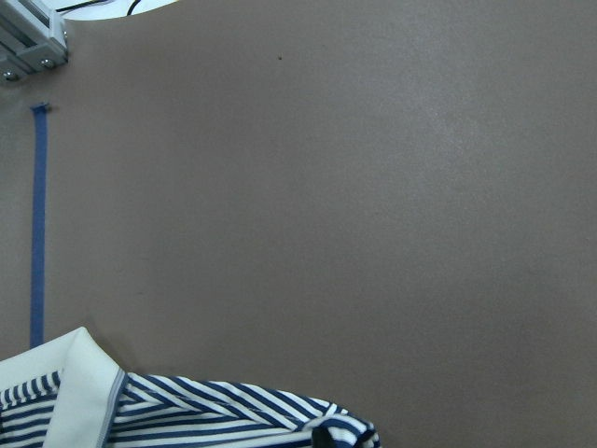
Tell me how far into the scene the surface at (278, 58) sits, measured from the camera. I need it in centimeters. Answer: Roughly 29.4 cm from the viewpoint.
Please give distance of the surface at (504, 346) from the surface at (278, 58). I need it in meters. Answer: That's roughly 0.224 m.
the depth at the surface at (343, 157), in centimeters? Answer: It's 26.3 cm away.
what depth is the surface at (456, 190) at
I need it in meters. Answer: Close to 0.242 m.
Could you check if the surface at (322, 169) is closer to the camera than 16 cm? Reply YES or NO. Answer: NO
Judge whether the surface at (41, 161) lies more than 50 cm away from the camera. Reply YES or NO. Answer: NO
